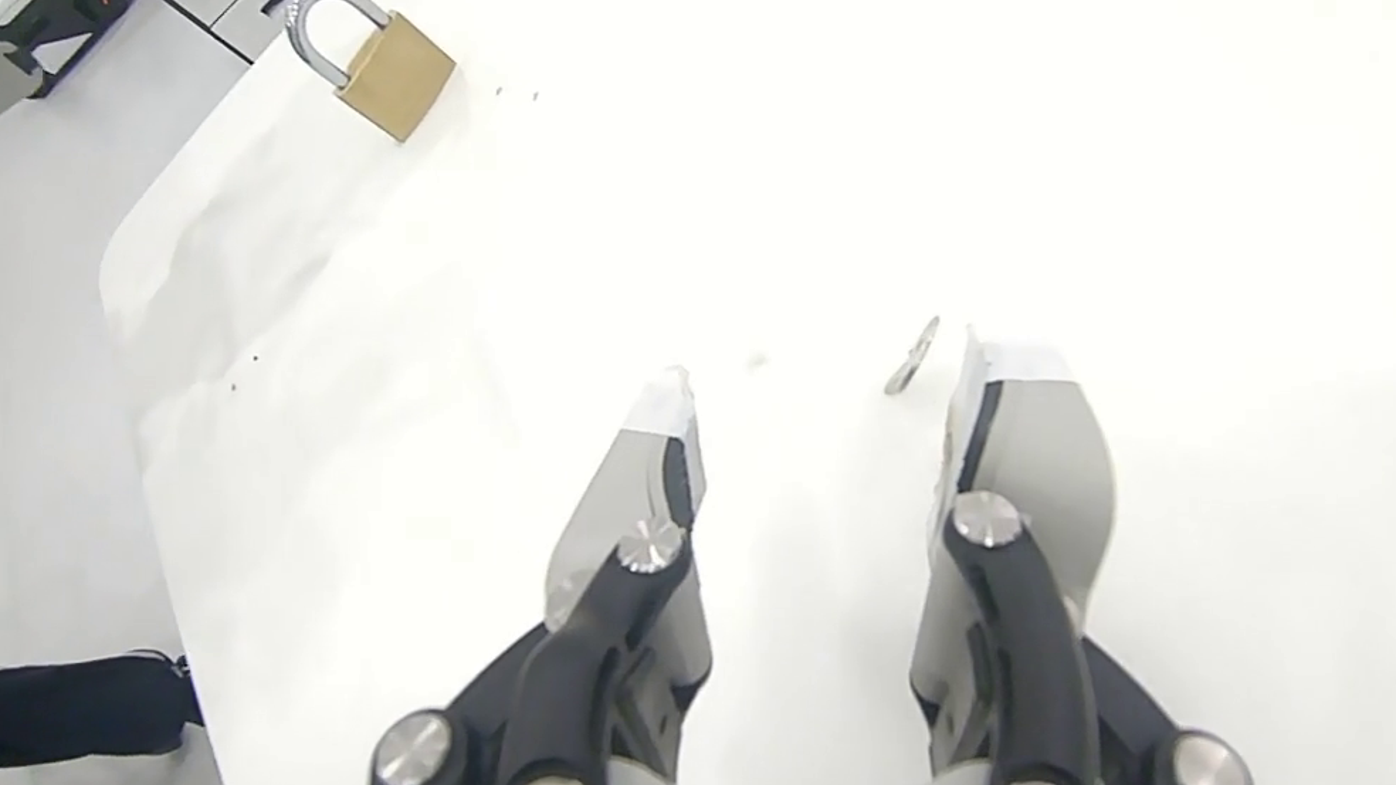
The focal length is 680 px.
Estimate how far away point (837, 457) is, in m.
0.177
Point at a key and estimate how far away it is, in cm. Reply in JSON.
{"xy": [912, 357], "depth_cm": 17.8}
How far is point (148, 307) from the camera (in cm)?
34.5
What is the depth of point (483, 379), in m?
0.235
